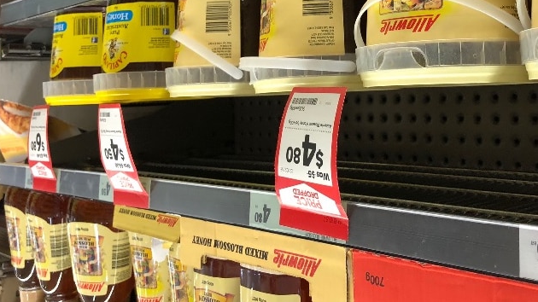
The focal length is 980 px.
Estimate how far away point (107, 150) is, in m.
1.13
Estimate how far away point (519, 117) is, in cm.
107.9
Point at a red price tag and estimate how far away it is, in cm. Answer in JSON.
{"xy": [310, 163], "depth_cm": 84.6}
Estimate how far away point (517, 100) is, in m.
1.08
